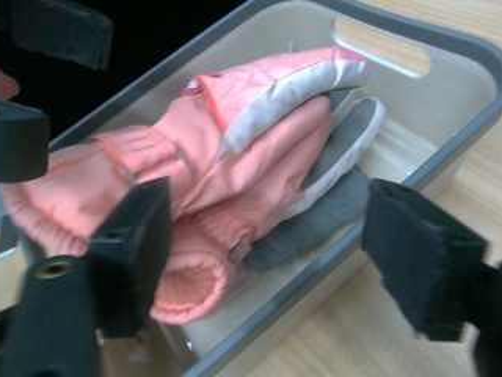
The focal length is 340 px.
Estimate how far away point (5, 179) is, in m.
0.094
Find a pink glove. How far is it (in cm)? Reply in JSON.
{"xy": [226, 113], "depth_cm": 16.8}
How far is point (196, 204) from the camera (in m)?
0.153
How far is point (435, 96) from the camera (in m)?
0.222
